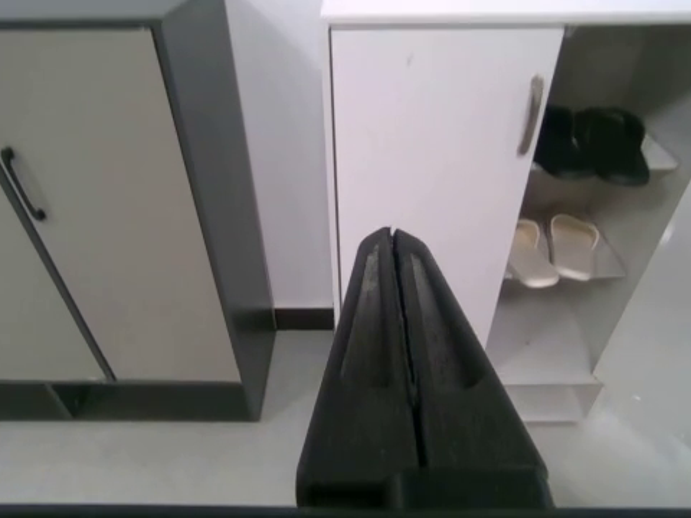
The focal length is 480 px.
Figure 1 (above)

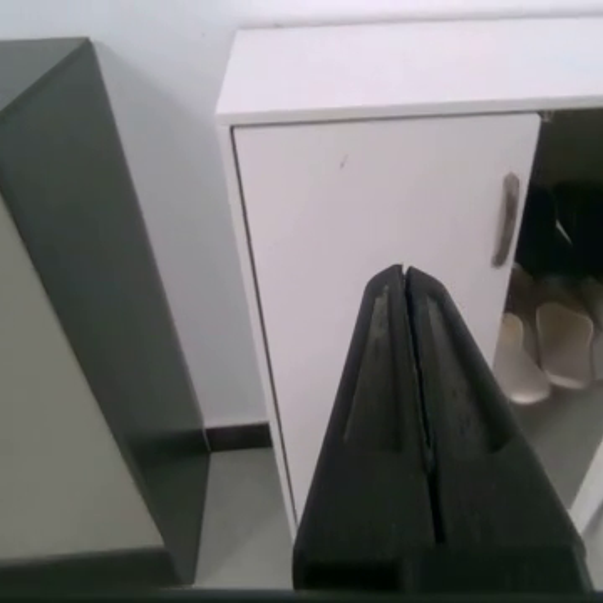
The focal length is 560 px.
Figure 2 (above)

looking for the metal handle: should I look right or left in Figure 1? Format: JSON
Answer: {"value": "left"}
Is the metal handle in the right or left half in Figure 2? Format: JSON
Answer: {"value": "right"}
